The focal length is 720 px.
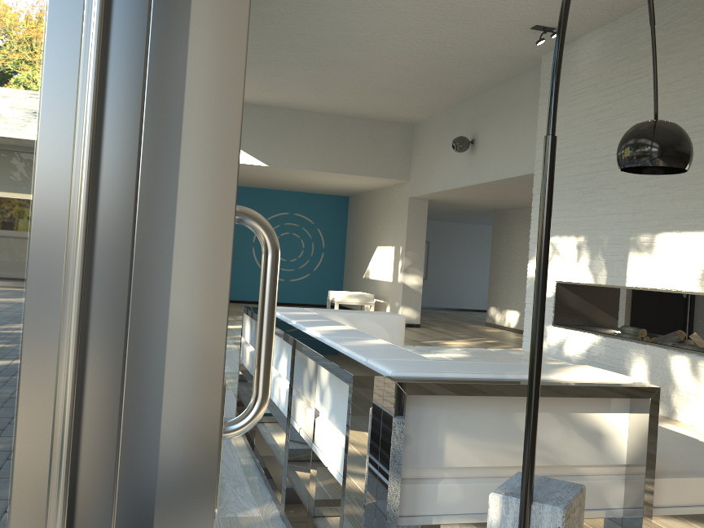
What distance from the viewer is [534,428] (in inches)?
56.2

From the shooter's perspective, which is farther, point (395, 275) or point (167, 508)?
point (395, 275)

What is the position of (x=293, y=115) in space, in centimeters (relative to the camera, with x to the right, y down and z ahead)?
(-83, -213, 1034)

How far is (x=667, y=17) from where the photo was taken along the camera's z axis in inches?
206

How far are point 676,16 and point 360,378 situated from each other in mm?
4551

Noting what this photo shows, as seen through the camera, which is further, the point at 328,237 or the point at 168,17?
the point at 328,237

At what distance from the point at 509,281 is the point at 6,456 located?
11.6 m

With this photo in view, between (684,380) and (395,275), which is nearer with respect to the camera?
(684,380)

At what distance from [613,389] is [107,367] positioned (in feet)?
5.23

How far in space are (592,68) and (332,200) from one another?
8.32 meters

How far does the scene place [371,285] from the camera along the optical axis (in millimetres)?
12381

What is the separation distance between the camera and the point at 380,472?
72.2 inches

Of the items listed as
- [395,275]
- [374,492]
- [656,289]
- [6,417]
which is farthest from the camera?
[395,275]

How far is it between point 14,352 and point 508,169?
7796 millimetres

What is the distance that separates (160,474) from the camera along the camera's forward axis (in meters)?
0.67

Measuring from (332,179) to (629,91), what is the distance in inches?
247

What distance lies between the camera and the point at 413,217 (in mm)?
10868

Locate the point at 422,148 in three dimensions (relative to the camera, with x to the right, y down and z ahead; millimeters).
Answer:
(1020, -1667, 10412)

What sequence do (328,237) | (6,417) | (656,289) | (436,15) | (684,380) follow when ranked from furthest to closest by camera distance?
(328,237) > (436,15) > (656,289) > (684,380) > (6,417)

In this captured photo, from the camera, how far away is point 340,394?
2250 millimetres

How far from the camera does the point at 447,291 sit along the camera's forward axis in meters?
15.9

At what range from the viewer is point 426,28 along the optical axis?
21.1 feet

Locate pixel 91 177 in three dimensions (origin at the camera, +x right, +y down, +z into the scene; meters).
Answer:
(-0.22, -0.07, 0.60)
